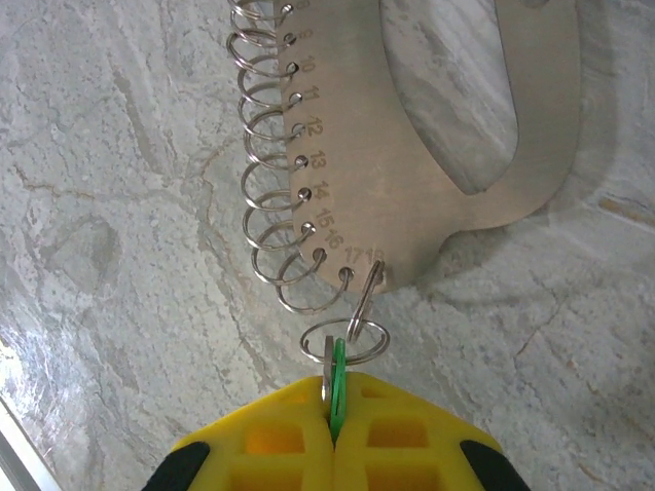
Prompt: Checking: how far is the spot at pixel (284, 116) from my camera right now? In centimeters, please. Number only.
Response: 13.0

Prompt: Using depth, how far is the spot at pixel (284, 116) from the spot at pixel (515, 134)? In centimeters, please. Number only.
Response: 7.0

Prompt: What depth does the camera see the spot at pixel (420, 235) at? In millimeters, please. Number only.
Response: 112

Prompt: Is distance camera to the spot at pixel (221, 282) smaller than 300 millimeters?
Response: Yes

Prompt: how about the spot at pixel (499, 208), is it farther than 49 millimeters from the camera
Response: Yes

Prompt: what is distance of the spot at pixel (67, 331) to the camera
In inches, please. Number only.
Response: 6.0

